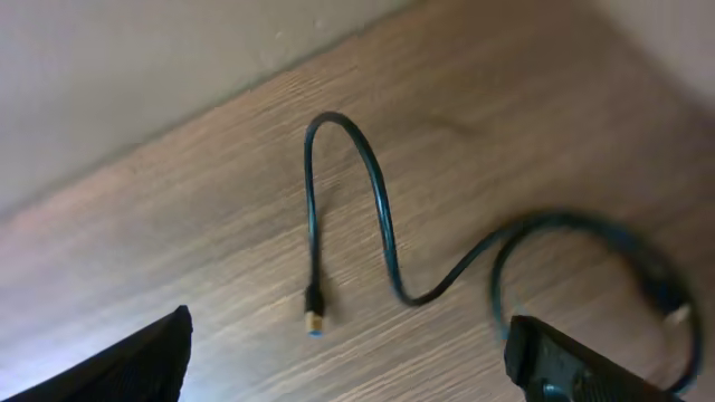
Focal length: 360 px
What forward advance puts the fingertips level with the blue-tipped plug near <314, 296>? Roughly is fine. Around 13 centimeters forward.
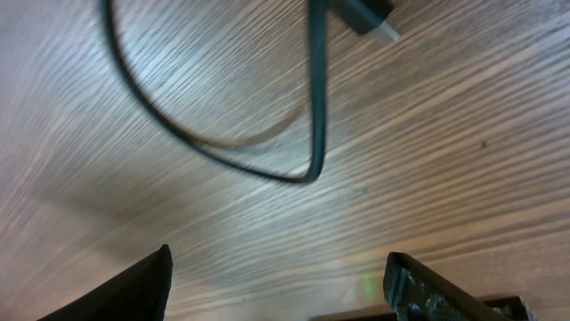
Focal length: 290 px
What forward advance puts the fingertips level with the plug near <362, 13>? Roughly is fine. Around 7 centimeters forward.
